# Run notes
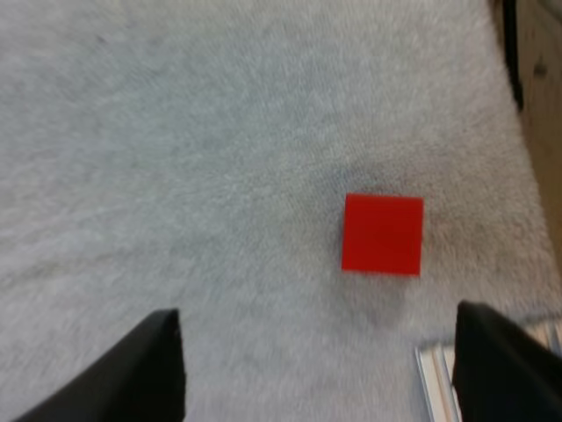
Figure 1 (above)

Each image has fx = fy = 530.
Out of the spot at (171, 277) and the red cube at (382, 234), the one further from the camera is the spot at (171, 277).
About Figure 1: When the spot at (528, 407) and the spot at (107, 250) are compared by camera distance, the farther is the spot at (107, 250).
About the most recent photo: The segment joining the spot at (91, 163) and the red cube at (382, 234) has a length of 181 mm.
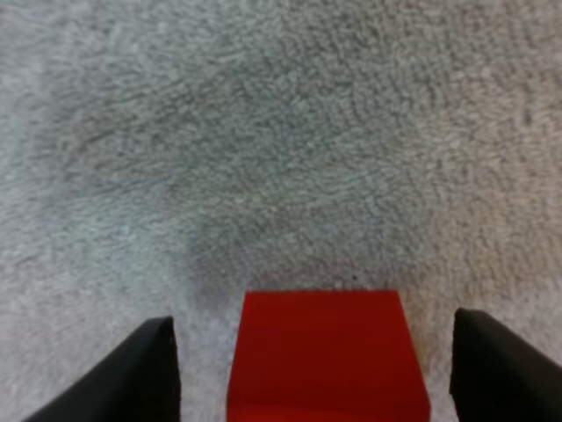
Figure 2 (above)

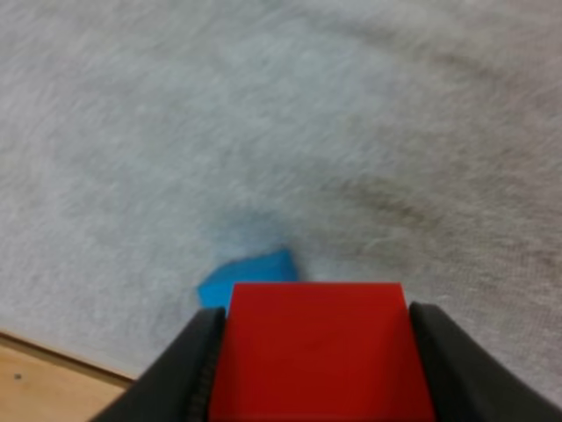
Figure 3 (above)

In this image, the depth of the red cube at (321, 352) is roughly 109 mm.
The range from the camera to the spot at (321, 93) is 264 mm.
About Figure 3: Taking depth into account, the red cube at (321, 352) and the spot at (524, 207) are 190 mm apart.
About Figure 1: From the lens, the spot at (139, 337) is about 99 mm away.
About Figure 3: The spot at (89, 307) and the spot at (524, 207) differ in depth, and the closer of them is the spot at (524, 207).
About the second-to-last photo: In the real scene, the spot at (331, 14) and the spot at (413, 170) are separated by 41 mm, point to point.
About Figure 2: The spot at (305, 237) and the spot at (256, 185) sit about 20 mm from each other.
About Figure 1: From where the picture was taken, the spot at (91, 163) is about 328 mm away.
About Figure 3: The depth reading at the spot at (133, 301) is 298 mm.
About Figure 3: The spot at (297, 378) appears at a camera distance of 104 mm.
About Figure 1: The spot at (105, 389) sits 82 mm from the camera.
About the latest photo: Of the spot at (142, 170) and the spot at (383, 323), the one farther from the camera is the spot at (142, 170).
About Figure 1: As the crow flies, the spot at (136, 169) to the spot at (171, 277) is 69 mm.
